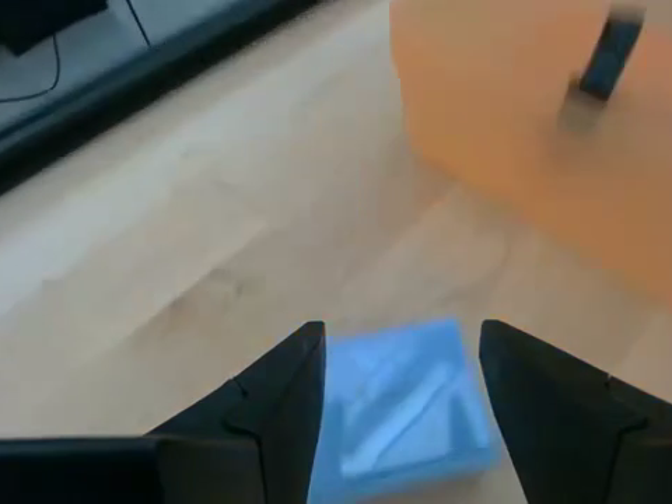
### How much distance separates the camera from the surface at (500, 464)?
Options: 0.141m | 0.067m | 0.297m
0.141m

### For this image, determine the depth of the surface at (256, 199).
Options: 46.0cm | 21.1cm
21.1cm

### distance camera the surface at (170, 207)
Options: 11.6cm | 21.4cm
21.4cm

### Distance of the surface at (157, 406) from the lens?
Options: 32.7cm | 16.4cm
16.4cm

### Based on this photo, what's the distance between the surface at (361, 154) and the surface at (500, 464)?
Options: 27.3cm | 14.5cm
14.5cm

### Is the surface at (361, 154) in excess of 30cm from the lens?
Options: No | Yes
No

